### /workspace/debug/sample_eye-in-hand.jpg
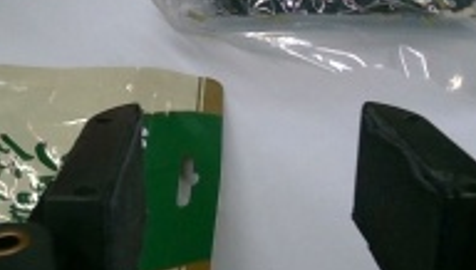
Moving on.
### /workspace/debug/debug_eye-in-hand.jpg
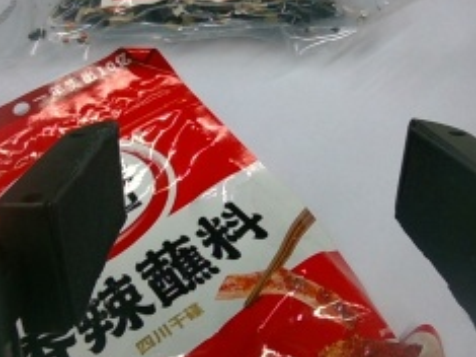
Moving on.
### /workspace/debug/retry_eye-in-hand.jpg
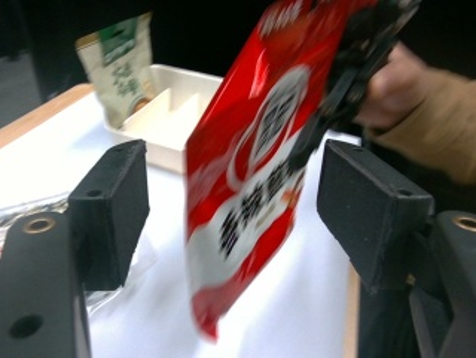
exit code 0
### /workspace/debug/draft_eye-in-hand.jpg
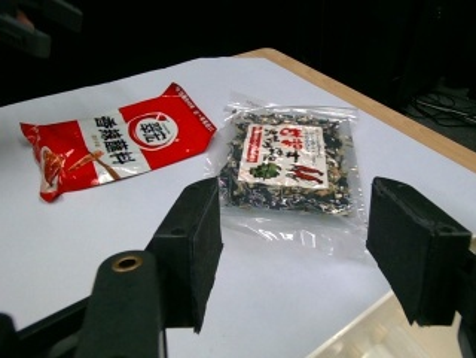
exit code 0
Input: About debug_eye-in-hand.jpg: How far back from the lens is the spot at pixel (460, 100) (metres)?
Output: 0.237 m
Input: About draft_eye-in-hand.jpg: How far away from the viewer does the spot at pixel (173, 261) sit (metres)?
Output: 0.071 m
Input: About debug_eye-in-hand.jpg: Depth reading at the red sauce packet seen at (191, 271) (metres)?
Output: 0.175 m
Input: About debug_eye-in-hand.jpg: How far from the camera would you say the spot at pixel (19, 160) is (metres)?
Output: 0.205 m
